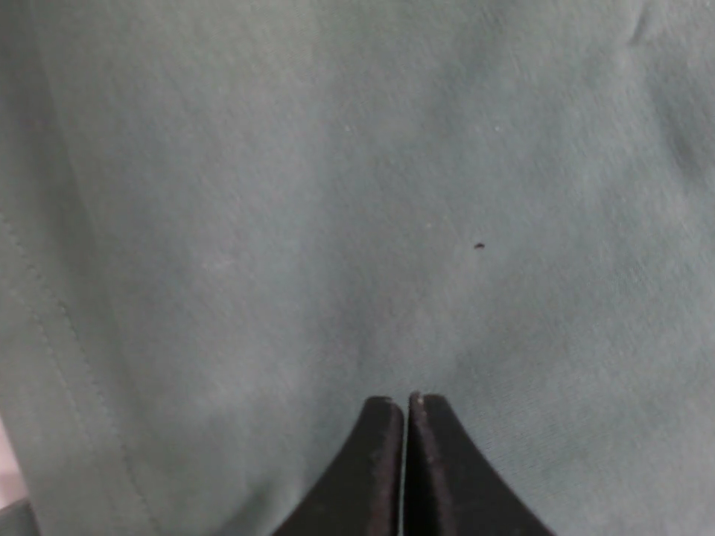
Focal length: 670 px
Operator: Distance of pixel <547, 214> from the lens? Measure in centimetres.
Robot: 13.9 centimetres or so.
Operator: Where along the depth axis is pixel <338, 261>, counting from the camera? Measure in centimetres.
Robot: Pixel <338, 261> sits about 14.2 centimetres away.
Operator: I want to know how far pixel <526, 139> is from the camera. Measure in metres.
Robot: It's roughly 0.133 metres from the lens.
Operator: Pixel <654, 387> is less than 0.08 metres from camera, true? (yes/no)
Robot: no
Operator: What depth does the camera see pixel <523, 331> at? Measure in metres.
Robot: It's about 0.148 metres away.
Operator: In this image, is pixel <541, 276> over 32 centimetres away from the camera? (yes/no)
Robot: no
